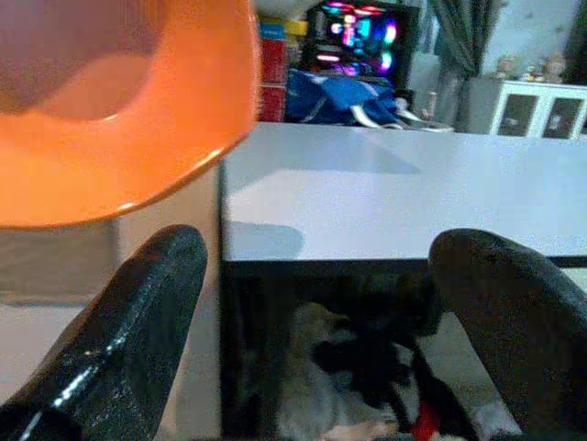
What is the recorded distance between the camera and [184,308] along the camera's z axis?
0.282 feet

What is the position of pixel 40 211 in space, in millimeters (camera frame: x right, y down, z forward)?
(-125, -3, 180)

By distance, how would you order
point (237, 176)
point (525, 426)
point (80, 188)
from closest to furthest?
point (525, 426) < point (80, 188) < point (237, 176)

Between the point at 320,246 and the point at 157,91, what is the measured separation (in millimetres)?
180

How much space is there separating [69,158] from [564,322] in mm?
228

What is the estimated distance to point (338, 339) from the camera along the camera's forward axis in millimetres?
875

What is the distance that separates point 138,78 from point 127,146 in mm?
44

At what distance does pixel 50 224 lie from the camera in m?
0.179

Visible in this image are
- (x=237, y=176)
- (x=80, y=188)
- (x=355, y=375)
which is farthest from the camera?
(x=355, y=375)

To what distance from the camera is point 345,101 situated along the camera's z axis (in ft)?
3.413

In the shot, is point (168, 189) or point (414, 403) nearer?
point (168, 189)

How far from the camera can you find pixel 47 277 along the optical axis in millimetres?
360

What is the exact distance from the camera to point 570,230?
433 mm

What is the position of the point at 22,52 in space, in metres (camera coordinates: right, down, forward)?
(-0.151, -0.091, 0.204)

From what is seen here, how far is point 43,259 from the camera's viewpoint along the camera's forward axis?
0.351 meters

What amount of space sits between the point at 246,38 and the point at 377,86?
1018mm

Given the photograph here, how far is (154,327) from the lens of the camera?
68 millimetres

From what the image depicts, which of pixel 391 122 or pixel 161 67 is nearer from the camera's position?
pixel 161 67

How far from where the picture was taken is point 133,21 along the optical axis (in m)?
0.220

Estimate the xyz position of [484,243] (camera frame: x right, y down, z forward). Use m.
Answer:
(0.042, 0.006, 0.083)

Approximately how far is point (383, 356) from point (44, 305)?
0.695 m

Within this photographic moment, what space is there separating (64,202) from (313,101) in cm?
92.7

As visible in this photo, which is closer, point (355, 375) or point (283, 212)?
point (283, 212)
